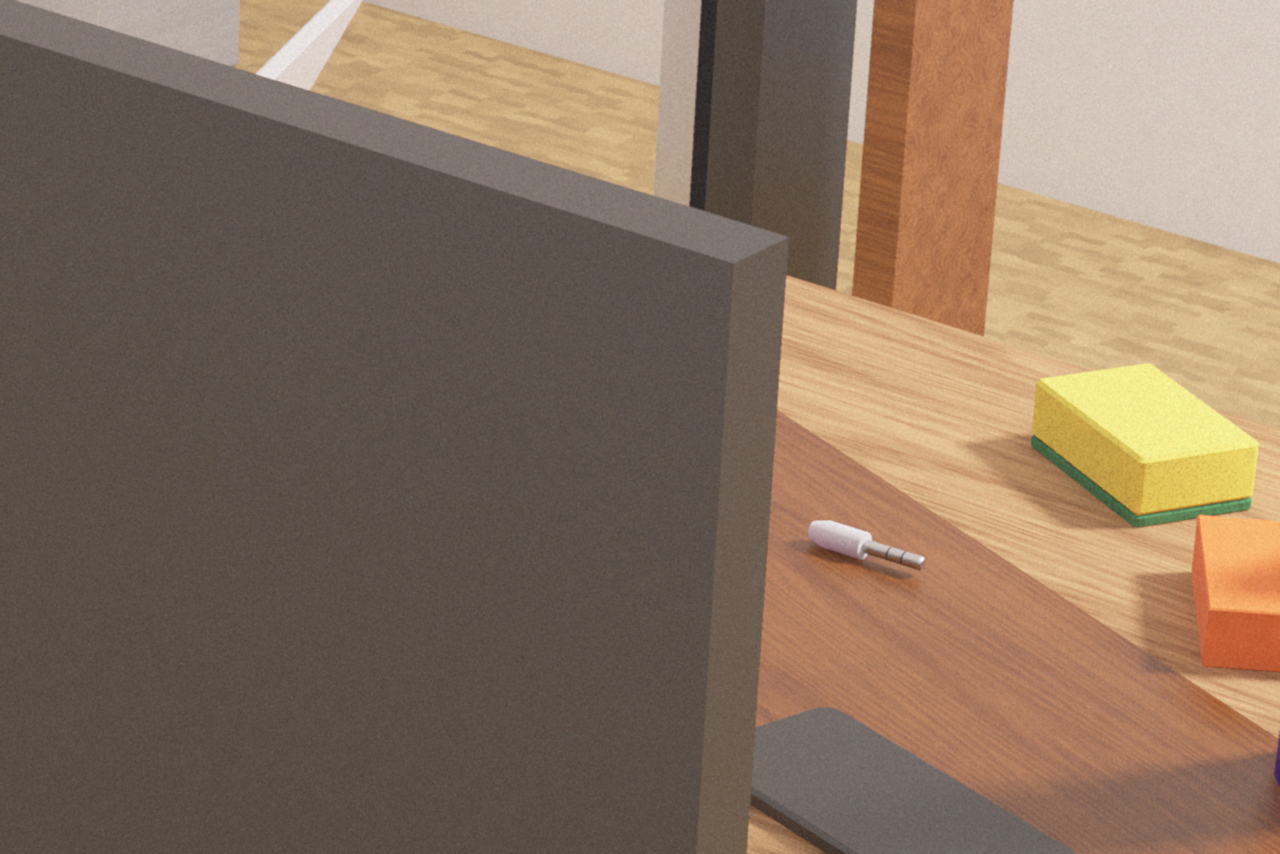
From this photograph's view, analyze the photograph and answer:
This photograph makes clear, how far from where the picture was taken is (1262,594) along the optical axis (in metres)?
1.914

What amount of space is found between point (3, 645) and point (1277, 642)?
937 mm

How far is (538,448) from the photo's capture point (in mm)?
948

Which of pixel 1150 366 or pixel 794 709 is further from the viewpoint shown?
pixel 1150 366

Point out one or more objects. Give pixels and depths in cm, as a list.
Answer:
- sponge (1143, 445): 203.8 cm

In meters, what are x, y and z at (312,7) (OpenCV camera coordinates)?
(-0.403, -0.516, 5.458)

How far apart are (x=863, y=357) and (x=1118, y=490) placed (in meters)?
0.206

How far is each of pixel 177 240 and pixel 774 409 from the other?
5.94 inches

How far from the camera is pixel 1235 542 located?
1962 mm

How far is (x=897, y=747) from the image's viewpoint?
1811 millimetres

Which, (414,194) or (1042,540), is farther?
(1042,540)

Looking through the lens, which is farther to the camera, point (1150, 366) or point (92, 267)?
point (1150, 366)

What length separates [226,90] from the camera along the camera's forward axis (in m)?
0.981

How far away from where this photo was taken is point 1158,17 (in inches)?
190.00

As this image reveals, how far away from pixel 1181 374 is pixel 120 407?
3.572 m

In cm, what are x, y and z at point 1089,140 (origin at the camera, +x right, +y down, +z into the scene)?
(49.9, -31.8, 492.6)

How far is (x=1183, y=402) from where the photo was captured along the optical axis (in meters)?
2.086

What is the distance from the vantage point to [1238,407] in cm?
445.8
